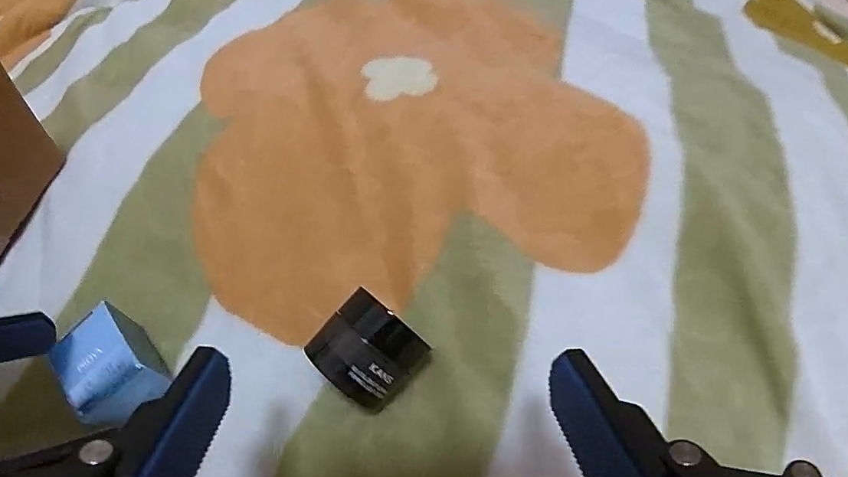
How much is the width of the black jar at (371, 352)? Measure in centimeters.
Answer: 3.6 centimeters
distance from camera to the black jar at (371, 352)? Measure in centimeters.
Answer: 15.2 centimeters
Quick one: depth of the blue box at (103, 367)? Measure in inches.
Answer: 5.8 inches
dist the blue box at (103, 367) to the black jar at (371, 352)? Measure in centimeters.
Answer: 10.1 centimeters
